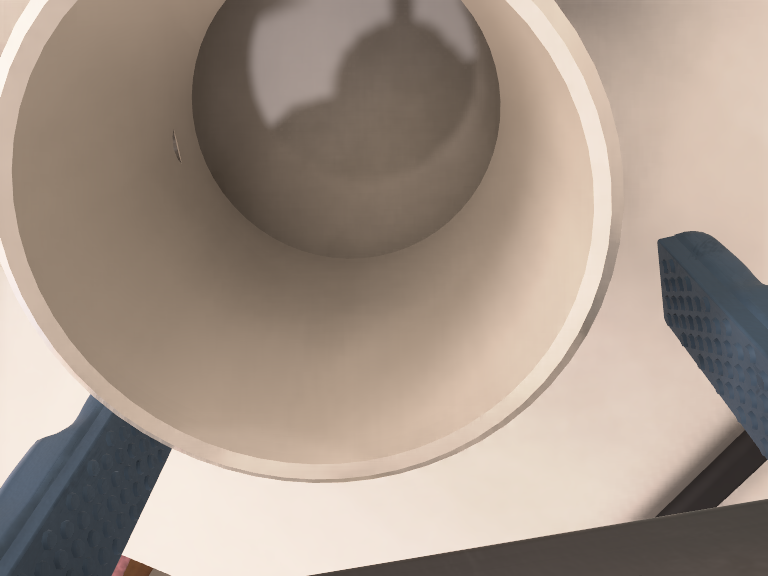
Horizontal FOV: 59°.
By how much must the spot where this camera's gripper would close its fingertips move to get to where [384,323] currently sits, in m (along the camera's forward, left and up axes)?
(0.003, 0.005, 0.002)

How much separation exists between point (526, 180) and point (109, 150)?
0.081 meters

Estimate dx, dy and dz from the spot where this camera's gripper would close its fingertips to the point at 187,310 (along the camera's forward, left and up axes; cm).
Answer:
(-1.4, 4.4, 0.6)

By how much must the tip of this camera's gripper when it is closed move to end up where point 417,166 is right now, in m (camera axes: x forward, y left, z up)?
(0.026, -0.004, 0.042)

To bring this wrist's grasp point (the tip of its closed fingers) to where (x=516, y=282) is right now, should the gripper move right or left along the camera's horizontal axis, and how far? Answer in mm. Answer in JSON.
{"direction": "right", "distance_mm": 20}

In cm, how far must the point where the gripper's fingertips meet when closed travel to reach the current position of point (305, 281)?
3.5

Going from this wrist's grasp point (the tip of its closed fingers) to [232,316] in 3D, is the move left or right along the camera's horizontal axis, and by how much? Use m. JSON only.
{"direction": "left", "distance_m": 0.037}

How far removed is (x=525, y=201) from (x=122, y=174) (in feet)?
0.261

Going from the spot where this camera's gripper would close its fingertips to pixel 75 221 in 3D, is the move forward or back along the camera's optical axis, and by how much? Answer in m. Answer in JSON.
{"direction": "back", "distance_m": 0.038}

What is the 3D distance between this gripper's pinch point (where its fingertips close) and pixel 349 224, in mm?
46

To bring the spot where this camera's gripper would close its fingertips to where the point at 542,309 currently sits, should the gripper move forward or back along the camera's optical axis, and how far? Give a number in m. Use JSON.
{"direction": "back", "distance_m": 0.040}

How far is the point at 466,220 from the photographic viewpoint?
0.174 m

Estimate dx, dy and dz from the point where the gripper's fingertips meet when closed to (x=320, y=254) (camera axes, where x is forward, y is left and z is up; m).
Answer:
(0.038, 0.022, 0.020)

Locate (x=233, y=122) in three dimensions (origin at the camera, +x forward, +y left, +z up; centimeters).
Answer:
(17.5, 3.8, 4.2)

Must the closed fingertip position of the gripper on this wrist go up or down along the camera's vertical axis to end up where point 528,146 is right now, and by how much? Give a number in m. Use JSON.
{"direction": "up", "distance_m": 0.039}

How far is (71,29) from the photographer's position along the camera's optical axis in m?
0.091

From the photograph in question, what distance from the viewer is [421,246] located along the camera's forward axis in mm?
184

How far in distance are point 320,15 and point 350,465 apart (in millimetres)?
107

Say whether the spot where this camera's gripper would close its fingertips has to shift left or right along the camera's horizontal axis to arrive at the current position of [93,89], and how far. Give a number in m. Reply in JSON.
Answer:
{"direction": "left", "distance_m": 0.053}

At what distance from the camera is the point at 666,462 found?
0.226 m
